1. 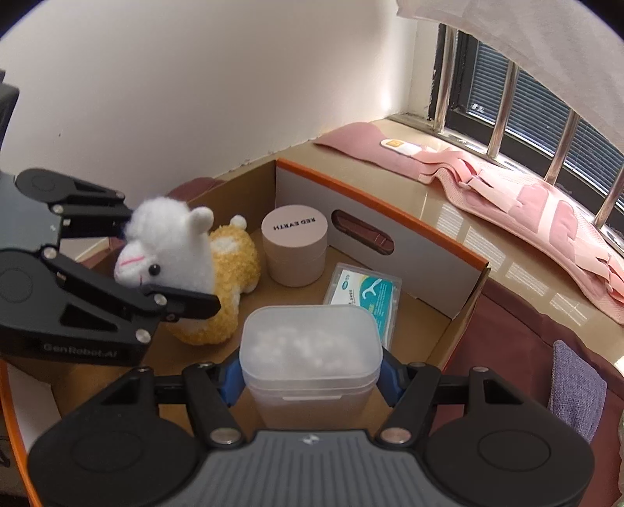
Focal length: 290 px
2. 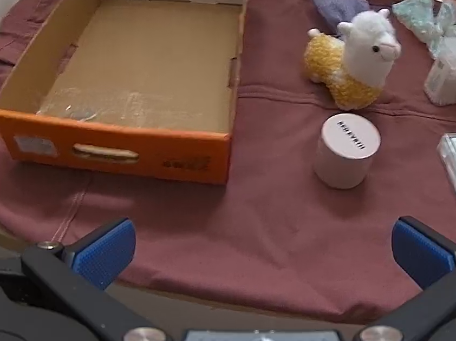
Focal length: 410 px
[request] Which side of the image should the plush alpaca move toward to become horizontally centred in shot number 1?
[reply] right
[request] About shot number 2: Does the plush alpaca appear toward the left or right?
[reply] right
